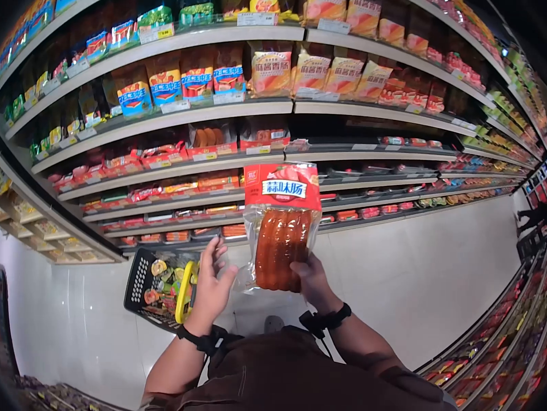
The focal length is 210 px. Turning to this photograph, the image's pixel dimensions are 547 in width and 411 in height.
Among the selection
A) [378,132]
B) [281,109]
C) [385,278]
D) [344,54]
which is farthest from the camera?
[385,278]

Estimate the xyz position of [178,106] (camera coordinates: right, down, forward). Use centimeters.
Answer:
(-28.4, -29.6, 53.7)

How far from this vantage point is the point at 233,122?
69.1 centimetres

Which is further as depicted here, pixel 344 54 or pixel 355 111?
pixel 355 111

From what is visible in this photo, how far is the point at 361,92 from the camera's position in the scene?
0.59m

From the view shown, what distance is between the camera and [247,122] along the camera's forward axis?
2.481 feet

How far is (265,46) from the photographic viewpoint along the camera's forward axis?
44.1 centimetres

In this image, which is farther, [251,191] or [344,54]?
[344,54]

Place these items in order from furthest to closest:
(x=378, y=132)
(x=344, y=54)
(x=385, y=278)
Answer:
(x=385, y=278), (x=378, y=132), (x=344, y=54)

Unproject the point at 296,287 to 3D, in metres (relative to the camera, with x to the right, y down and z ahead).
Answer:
(0.047, 0.166, 0.402)

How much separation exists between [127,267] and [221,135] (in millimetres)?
1216

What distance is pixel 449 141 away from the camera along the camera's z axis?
963 millimetres

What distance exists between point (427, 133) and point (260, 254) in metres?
1.16

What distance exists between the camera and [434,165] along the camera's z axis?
1.07 metres

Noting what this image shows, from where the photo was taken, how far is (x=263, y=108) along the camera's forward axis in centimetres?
58.9

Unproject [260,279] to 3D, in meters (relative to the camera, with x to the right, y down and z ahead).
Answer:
(-0.026, 0.149, 0.408)

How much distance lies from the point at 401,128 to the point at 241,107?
847 millimetres

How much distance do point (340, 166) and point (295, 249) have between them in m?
0.73

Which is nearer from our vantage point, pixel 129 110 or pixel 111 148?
pixel 129 110

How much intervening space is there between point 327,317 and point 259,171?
32.0 cm

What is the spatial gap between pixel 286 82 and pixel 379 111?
0.50 metres

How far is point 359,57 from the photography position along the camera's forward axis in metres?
0.47

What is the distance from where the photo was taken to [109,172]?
63.7cm
